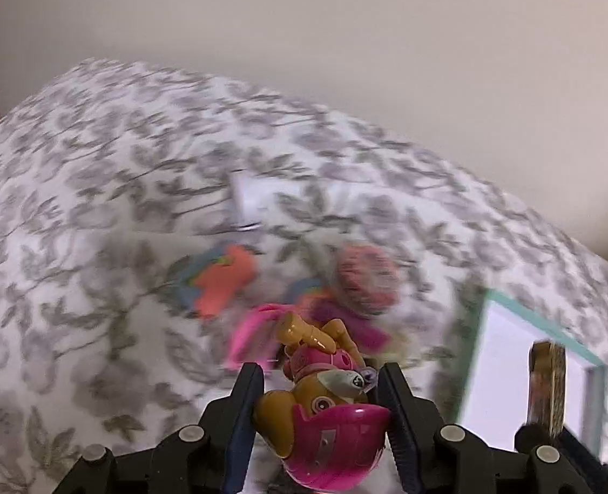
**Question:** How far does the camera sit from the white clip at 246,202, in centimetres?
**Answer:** About 30.8 centimetres.

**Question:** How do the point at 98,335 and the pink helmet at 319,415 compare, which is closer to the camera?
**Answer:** The pink helmet at 319,415 is the nearer one.

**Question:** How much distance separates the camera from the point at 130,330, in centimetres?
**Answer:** The camera is 25.6 centimetres from the point at 130,330.

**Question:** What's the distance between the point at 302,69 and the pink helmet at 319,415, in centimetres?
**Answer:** Around 51.8 centimetres, point to point.

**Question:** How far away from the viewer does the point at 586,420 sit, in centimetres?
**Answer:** Roughly 25.7 centimetres.

